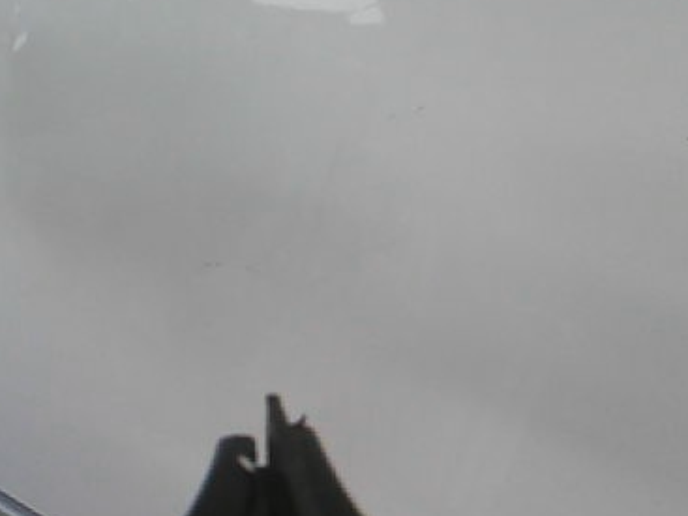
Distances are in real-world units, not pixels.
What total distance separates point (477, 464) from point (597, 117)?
0.160 meters

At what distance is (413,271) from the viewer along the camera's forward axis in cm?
43.3

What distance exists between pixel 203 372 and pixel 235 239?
0.076 m

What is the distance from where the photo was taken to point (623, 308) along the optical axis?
1.282 ft

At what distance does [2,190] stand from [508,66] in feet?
1.057

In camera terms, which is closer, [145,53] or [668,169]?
[668,169]

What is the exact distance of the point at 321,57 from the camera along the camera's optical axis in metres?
0.447

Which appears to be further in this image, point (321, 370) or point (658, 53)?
point (321, 370)

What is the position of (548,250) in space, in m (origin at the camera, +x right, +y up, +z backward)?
(0.086, 0.003, -0.403)

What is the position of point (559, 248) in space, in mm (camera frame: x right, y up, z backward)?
(90, 4, -401)

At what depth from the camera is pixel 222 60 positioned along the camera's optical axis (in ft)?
1.554

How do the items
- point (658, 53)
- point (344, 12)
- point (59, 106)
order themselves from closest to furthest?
point (658, 53), point (344, 12), point (59, 106)

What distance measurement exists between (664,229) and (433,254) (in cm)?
9.7

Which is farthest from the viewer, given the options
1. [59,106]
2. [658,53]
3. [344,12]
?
[59,106]

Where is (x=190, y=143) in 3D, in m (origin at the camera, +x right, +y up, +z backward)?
(-0.082, 0.061, -0.487)

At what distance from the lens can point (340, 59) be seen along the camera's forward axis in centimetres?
44.3

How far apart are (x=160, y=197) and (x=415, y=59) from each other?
0.534ft

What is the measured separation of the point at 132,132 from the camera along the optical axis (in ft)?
1.657

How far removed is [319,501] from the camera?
0.093 meters

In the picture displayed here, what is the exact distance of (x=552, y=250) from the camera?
40.3cm

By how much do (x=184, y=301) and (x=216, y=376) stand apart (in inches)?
1.74

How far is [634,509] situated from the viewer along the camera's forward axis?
39.4 centimetres

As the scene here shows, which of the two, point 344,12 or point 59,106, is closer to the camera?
point 344,12
